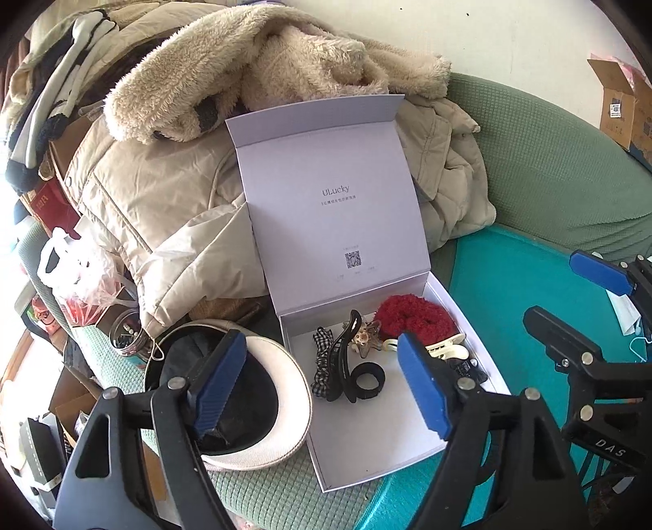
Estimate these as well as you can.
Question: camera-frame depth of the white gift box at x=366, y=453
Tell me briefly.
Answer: Depth: 252 mm.

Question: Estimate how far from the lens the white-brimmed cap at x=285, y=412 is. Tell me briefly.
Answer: About 257 mm from the camera.

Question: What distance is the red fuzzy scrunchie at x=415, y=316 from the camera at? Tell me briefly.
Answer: Depth: 345 mm.

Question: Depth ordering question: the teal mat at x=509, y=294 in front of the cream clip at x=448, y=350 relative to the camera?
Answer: No

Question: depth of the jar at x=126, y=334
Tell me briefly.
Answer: 318 mm, roughly.

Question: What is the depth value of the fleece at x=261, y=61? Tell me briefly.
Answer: About 266 mm.

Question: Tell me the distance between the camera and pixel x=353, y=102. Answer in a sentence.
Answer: The camera is 295 mm from pixel x=353, y=102.

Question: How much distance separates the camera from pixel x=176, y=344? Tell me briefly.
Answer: About 323 mm from the camera.

